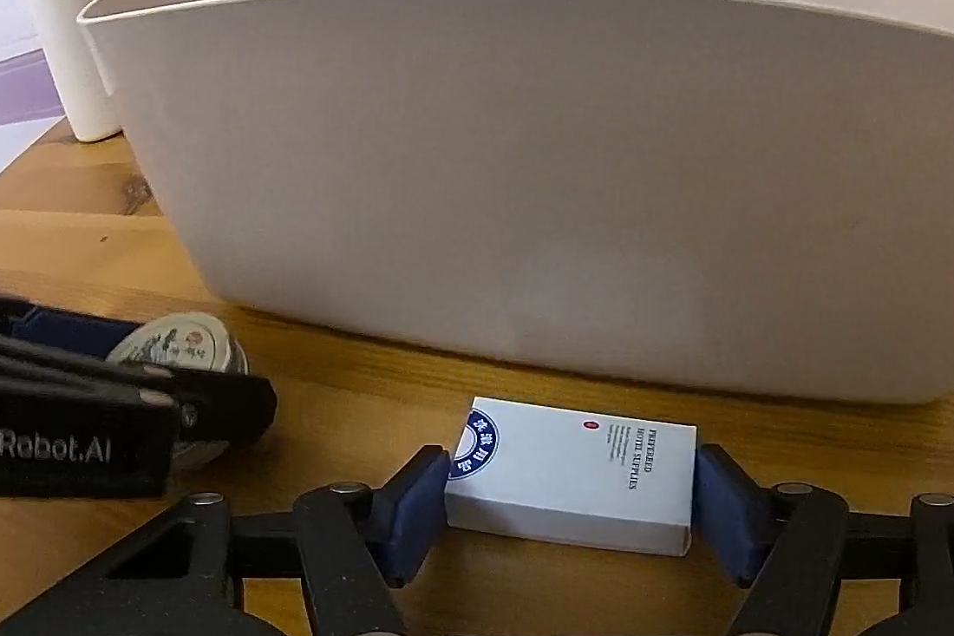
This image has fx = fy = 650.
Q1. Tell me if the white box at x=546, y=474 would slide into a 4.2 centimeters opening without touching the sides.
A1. yes

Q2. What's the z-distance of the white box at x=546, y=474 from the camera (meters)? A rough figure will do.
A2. approximately 0.13 meters

